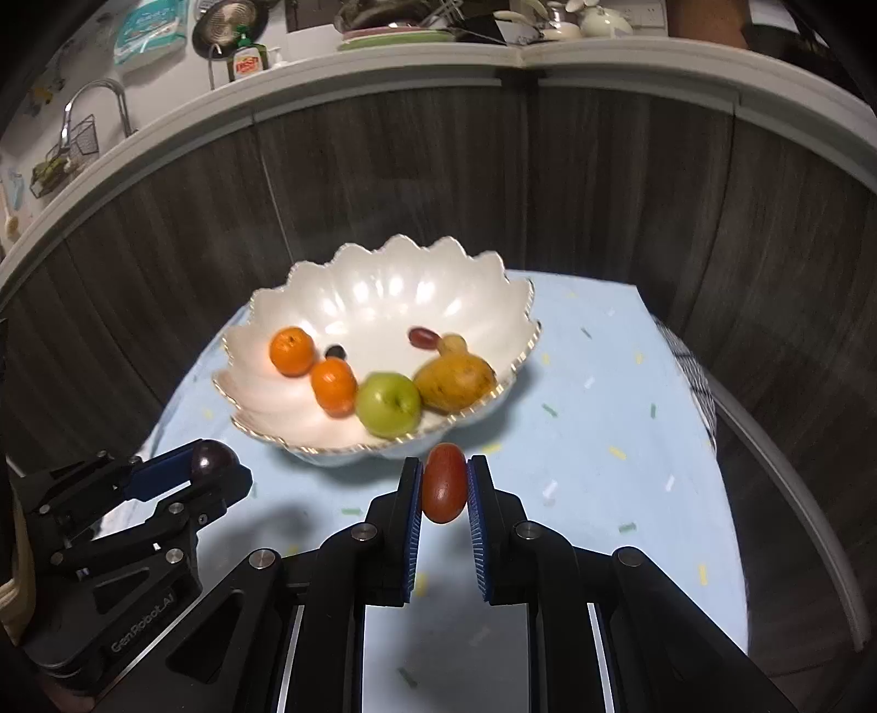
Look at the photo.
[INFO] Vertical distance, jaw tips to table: 9.6 cm
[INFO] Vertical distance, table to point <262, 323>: 5.3 cm
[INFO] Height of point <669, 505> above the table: 0.0 cm
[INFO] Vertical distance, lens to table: 21.4 cm
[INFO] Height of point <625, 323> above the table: 0.0 cm
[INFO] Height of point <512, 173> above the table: 8.5 cm
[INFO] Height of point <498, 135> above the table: 16.0 cm
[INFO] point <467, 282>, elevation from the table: 3.8 cm
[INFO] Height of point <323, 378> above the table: 4.5 cm
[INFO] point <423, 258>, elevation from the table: 5.1 cm
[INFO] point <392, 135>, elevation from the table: 18.2 cm
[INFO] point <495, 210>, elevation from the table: 1.6 cm
